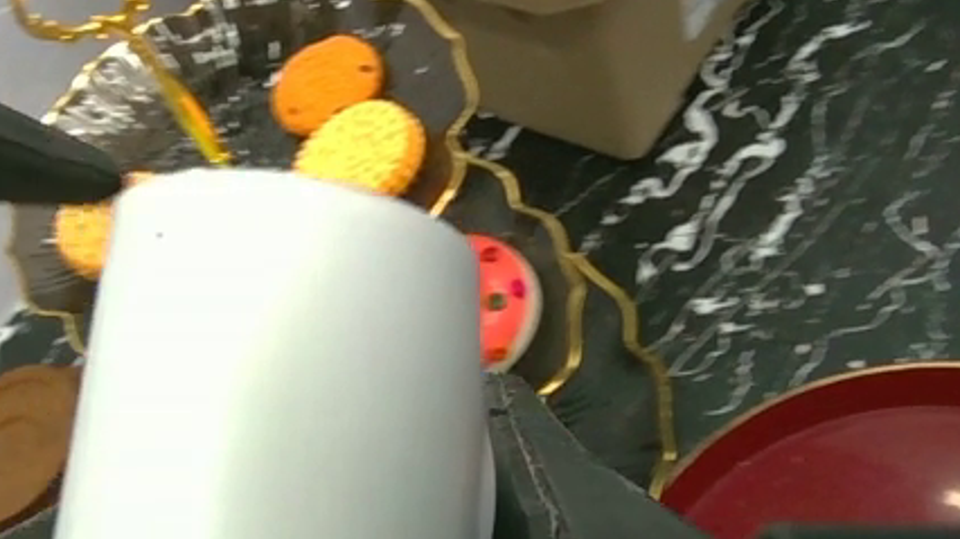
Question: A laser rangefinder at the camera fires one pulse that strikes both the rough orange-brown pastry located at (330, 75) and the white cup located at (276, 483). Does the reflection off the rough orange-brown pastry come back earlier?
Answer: no

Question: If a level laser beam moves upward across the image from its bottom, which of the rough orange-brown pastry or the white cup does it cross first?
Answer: the white cup

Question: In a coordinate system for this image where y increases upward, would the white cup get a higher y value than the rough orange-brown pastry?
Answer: no

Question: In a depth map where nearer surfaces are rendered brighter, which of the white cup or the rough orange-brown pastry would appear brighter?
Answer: the white cup

